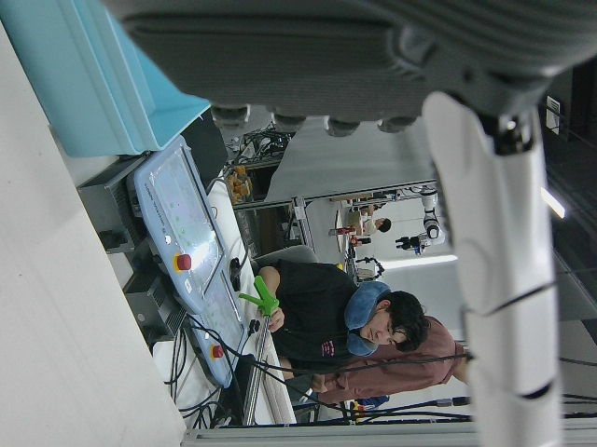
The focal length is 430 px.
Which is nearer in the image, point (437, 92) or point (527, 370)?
point (437, 92)

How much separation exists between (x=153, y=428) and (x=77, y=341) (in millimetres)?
217

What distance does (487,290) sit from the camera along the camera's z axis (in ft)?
0.425

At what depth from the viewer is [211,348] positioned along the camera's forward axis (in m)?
0.973

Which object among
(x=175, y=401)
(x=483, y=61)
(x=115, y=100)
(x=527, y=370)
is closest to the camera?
(x=483, y=61)

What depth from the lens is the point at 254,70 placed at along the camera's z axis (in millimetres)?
89

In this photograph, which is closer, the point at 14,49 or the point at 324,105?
the point at 324,105

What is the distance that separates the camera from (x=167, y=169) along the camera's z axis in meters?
0.771

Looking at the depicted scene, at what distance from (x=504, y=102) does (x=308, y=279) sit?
1.703 m

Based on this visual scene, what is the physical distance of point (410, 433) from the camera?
0.640 m

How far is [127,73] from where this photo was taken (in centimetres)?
50.0

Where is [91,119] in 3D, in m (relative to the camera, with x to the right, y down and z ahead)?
(-0.256, -0.126, 0.532)

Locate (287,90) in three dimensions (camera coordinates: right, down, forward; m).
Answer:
(-0.003, -0.029, 0.095)

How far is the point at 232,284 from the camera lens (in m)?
1.204

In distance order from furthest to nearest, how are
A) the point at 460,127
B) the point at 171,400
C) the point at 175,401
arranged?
1. the point at 175,401
2. the point at 171,400
3. the point at 460,127

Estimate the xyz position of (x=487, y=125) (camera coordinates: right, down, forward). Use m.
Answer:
(0.041, -0.021, 0.094)

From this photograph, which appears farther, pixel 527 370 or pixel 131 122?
pixel 131 122

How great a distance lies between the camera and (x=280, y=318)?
1.407 m

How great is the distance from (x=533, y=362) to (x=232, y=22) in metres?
0.141

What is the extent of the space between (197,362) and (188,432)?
0.256 m

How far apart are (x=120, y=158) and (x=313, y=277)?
3.690 feet

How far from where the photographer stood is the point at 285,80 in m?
0.092

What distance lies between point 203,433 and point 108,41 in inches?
24.08
